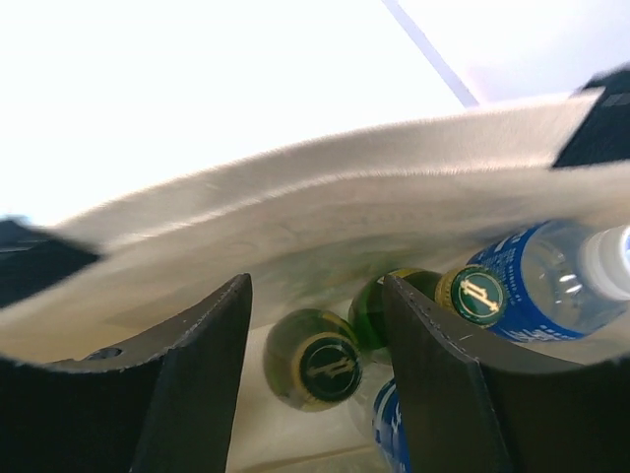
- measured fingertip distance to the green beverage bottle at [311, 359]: 3 cm
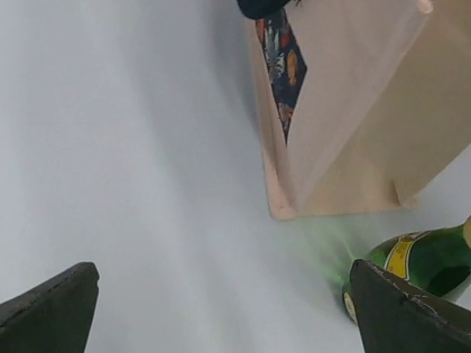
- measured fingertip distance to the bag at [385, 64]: 15 cm
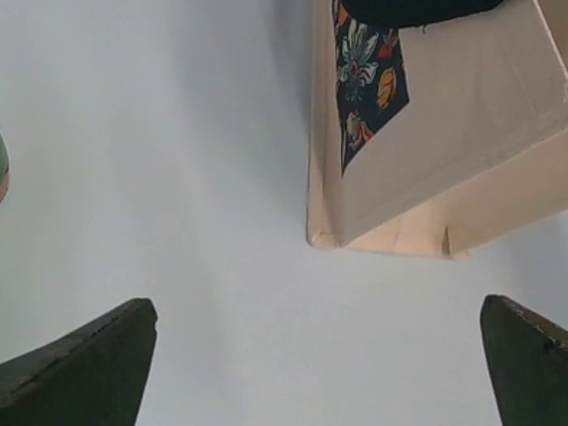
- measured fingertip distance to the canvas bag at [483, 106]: 18 cm
